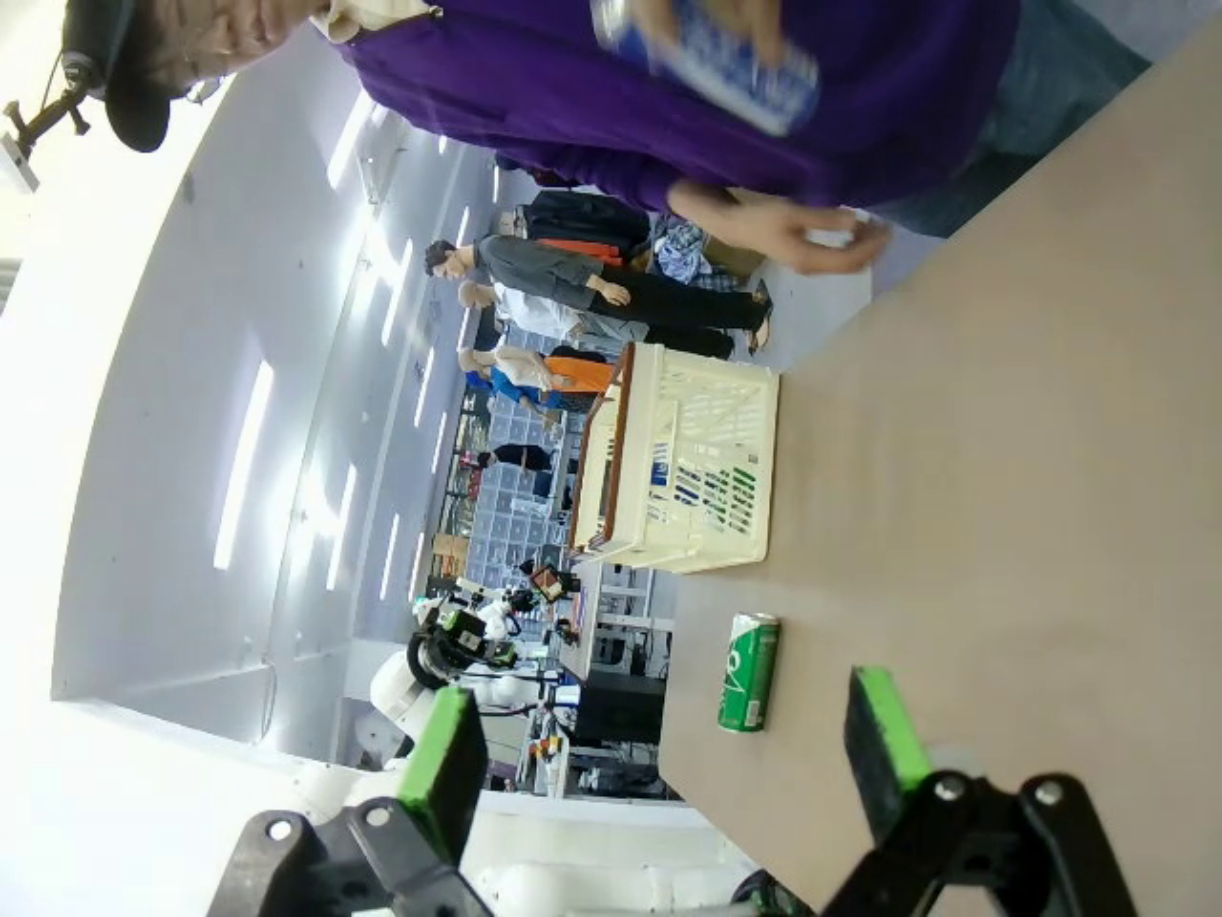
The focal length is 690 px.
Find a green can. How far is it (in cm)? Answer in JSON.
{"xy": [749, 669], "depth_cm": 73.5}
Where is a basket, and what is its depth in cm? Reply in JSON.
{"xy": [688, 461], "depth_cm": 83.0}
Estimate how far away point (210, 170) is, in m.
2.412
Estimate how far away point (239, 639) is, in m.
3.558
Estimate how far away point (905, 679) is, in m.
0.497
